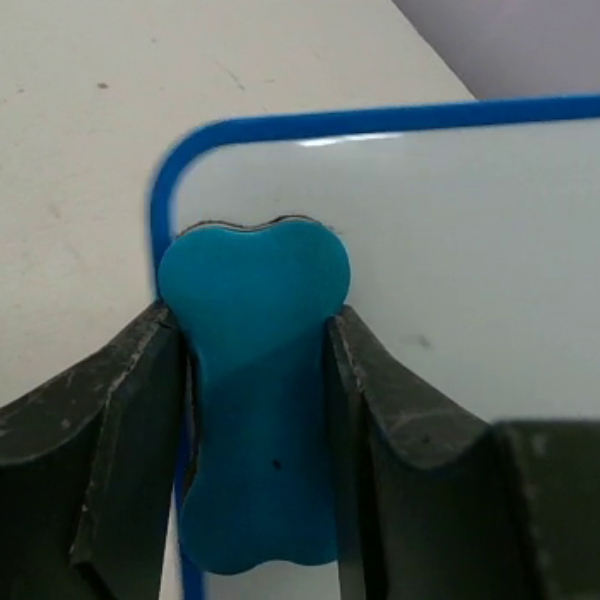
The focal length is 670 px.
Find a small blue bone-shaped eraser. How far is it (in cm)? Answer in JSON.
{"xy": [253, 294], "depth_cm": 13.1}
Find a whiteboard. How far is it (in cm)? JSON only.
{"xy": [595, 257], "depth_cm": 15.0}
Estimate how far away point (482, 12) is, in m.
0.712
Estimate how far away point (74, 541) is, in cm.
7.0
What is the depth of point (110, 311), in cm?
36.3
